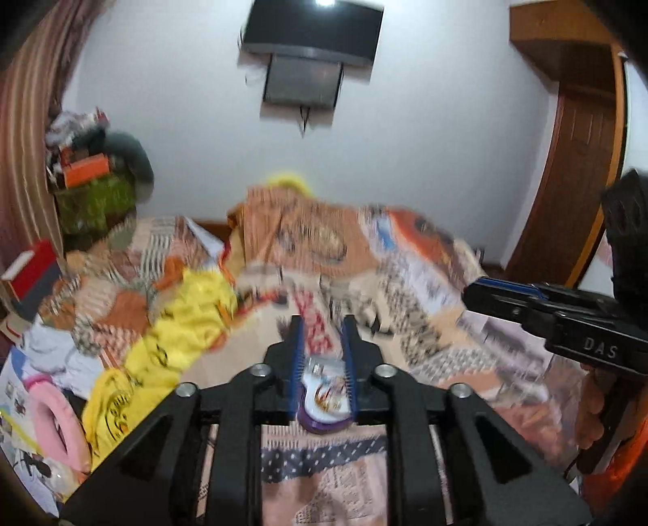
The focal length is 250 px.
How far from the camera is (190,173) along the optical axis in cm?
131.6

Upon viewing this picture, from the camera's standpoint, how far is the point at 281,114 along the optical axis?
4.015 ft

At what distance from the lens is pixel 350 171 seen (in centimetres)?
146.4

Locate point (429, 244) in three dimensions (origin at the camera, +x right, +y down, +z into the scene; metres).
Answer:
(0.359, -0.057, 0.808)

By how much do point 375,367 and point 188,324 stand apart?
40.6cm

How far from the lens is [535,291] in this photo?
13.2 centimetres

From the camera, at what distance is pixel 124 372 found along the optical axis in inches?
13.70

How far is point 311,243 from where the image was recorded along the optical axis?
0.651 meters

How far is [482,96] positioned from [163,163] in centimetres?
220.2

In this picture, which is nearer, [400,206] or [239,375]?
[239,375]

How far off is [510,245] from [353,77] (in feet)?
6.607

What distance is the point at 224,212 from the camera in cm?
149.5

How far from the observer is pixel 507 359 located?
337 mm

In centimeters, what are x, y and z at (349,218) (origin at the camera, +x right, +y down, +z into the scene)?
(8.7, -15.4, 88.5)

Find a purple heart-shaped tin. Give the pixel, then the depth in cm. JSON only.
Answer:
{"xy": [324, 423], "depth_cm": 22.9}

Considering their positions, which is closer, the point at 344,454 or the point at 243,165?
the point at 344,454

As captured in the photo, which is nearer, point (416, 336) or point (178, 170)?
point (416, 336)

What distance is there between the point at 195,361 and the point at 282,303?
16.5 cm
